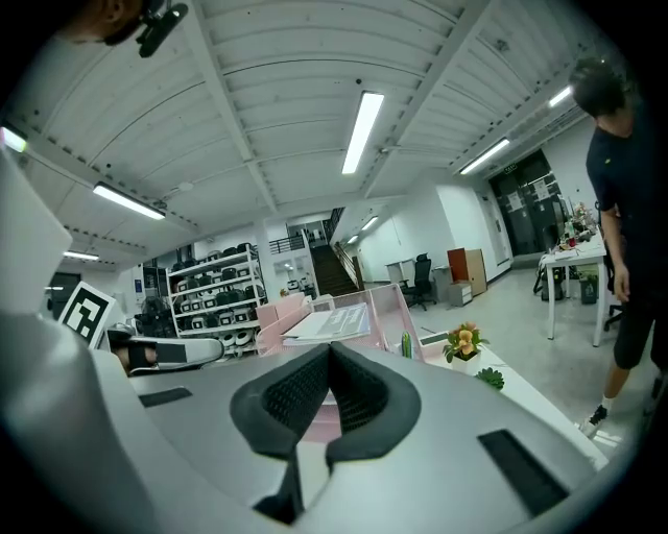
**Question:** Which is nearer to the camera, would you say: the spot at [257, 263] or the spot at [279, 169]?
A) the spot at [279, 169]
B) the spot at [257, 263]
**Answer:** A

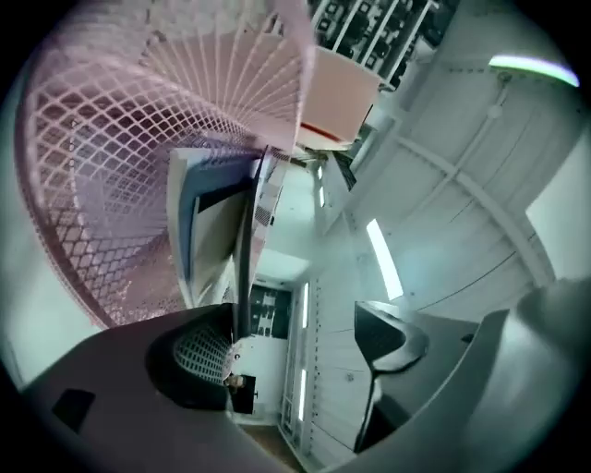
**Question:** Which is nearer to the camera, would you say: the spot at [325, 324] or the spot at [380, 186]?
A) the spot at [380, 186]
B) the spot at [325, 324]
**Answer:** A

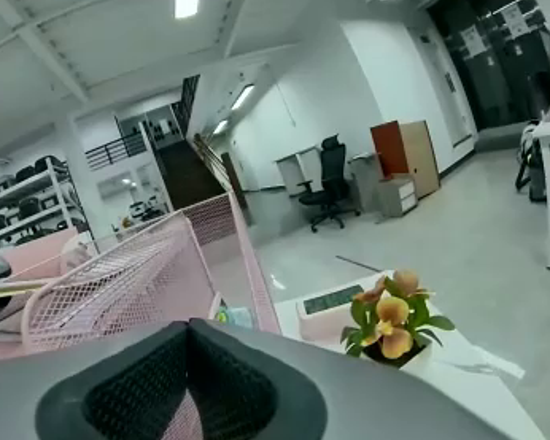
**Question:** Which is nearer to the camera, would you say: the spot at [11, 210] or the spot at [78, 24]?
A) the spot at [11, 210]
B) the spot at [78, 24]
**Answer:** B

